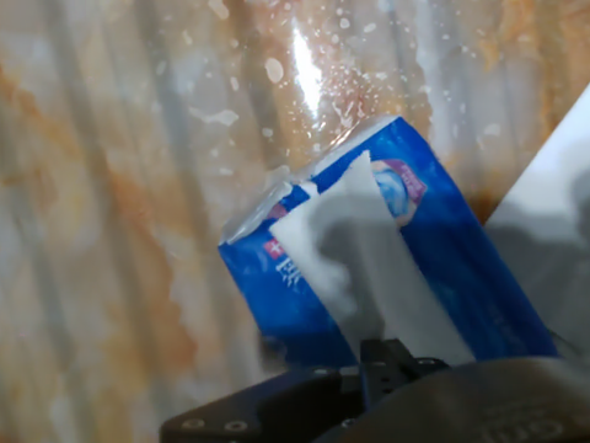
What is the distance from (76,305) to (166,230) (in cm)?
6.5

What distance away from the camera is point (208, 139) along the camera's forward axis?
276mm

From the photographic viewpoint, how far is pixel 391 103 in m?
0.269

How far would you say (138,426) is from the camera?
30.5cm

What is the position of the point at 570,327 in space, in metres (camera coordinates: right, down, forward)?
(0.137, 0.053, 0.278)

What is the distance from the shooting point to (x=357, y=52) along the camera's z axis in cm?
26.6

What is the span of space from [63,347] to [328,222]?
0.585ft

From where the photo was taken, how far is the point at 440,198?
0.234 meters

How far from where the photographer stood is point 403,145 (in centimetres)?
22.7

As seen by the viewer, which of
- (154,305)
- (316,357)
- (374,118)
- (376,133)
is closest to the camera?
(376,133)

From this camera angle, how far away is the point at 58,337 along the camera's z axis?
0.982 feet

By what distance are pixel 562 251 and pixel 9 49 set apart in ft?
0.948

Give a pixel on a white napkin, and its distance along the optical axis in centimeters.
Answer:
(361, 266), 20.7 centimeters

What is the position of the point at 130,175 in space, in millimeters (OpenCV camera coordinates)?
(-83, -23, 282)

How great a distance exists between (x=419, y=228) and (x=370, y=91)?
0.075 metres

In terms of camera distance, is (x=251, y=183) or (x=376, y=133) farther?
(x=251, y=183)

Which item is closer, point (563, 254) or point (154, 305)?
point (563, 254)

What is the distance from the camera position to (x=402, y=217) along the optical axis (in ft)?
0.768
